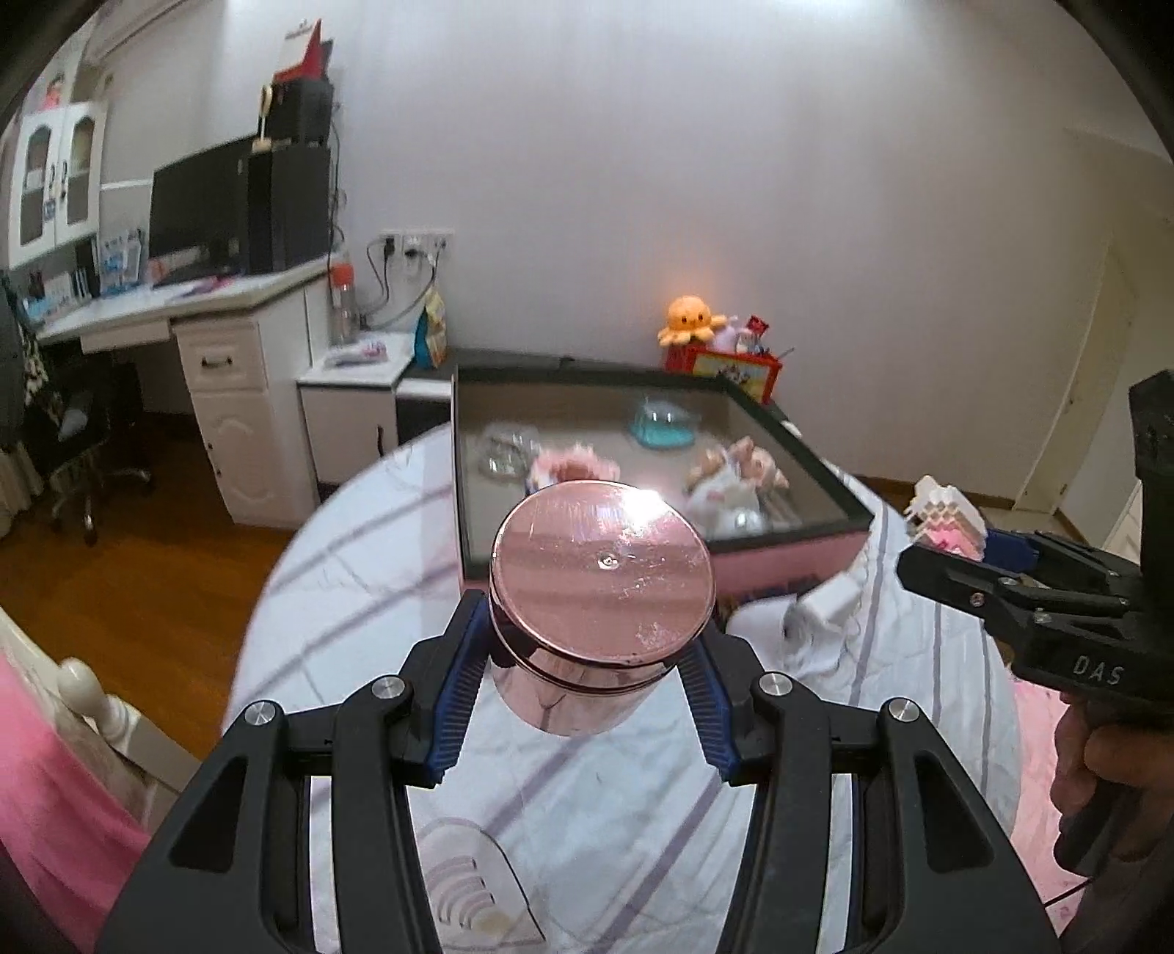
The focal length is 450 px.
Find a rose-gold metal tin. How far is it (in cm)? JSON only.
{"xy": [601, 577], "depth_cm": 9.0}
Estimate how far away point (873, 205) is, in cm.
112.5
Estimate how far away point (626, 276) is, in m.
1.32
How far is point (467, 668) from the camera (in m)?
0.09
